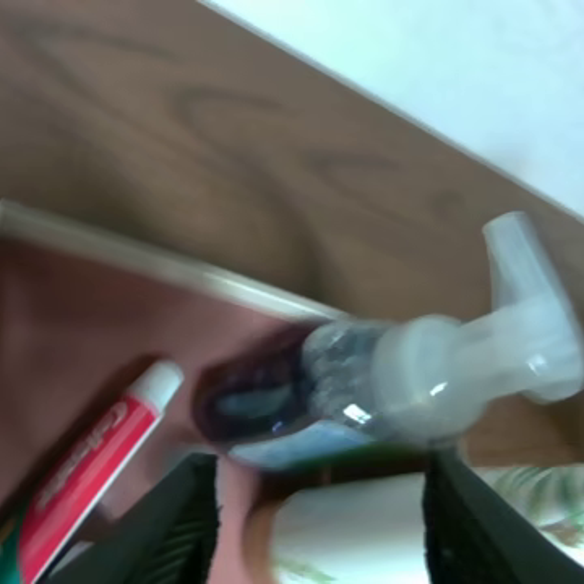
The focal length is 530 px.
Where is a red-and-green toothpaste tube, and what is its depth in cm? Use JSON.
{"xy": [10, 562], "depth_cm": 17.4}
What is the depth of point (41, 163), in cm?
25.9
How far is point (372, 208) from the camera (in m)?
0.405
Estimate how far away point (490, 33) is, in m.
0.405
